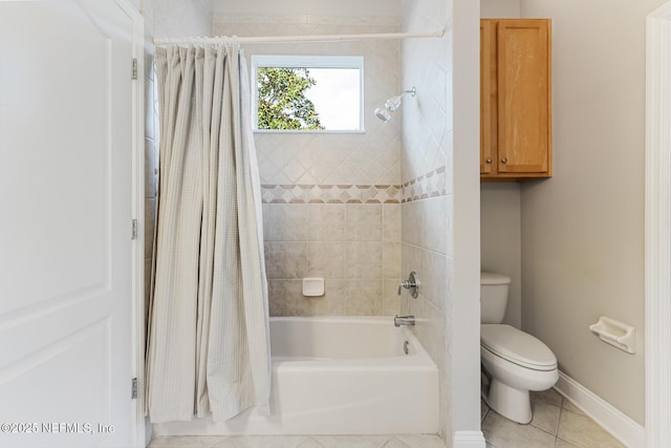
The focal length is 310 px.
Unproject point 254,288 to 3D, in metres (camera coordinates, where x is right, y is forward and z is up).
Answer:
(-0.38, 1.45, -0.30)

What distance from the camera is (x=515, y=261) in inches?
90.6

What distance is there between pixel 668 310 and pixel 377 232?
1537mm

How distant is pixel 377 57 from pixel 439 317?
1921mm

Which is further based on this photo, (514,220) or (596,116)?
(514,220)

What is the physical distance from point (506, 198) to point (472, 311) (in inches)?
50.9

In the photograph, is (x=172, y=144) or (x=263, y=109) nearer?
(x=172, y=144)

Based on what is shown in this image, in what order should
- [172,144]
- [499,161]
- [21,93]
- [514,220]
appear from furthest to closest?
[514,220], [499,161], [172,144], [21,93]

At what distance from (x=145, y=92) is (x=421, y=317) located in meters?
1.85

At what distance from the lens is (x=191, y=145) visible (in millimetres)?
1458

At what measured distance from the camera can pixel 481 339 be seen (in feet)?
5.80

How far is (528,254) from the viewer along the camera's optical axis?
222cm

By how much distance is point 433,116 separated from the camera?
1.63 m

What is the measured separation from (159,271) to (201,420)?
78cm

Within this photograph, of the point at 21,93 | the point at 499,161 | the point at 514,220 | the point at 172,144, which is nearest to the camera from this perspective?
the point at 21,93

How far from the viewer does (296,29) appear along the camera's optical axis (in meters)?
2.35

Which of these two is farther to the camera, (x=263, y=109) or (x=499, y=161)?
(x=263, y=109)

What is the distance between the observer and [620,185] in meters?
1.53

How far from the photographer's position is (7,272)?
85 centimetres

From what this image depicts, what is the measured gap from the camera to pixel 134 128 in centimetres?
138

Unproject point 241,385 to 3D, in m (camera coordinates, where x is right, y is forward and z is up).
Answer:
(-0.45, 1.47, -0.77)

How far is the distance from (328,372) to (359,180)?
1.35m

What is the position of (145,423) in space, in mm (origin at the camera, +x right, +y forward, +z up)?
(-893, 1447, -935)
